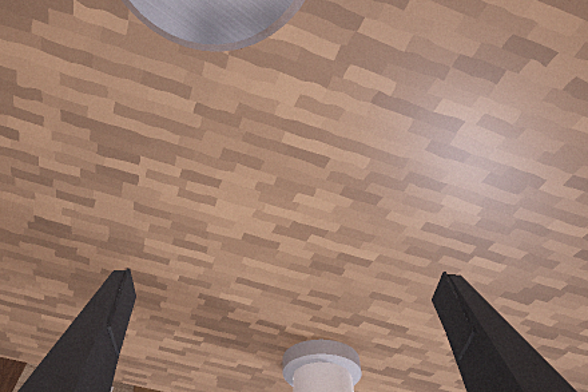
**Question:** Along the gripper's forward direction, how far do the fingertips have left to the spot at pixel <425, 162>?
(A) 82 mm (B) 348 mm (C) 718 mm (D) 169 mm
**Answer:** (D)

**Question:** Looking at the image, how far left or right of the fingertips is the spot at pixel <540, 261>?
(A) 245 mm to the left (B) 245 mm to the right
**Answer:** (B)

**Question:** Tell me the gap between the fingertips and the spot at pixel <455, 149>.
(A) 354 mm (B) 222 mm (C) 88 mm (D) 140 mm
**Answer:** (B)

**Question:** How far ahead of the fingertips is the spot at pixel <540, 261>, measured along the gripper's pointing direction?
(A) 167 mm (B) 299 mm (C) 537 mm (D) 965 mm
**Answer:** (A)

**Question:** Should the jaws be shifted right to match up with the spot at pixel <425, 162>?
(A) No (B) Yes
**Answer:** (B)

